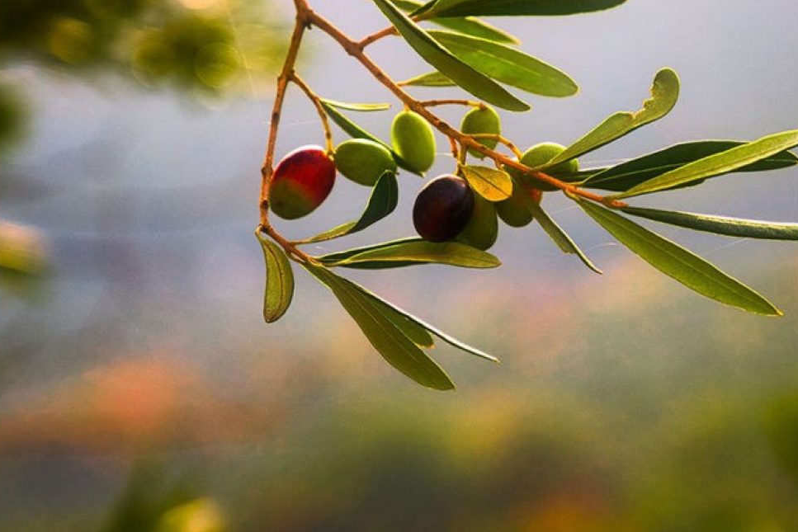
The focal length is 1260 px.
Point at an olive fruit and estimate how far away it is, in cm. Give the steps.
Pixel: (301, 182)
Endpoints: (277, 214), (323, 150)
Size in pixels = sqrt((323 - 277)**2 + (214 - 150)**2) = 79 px
True size ~ 2.0 cm
Distance from the camera = focal length * true size / size in pixels = 1260 * 2.0 / 79 = 31.9 cm
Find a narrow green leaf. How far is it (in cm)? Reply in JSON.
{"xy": [732, 160], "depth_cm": 28.4}
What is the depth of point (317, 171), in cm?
31.6
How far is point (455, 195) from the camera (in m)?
0.300
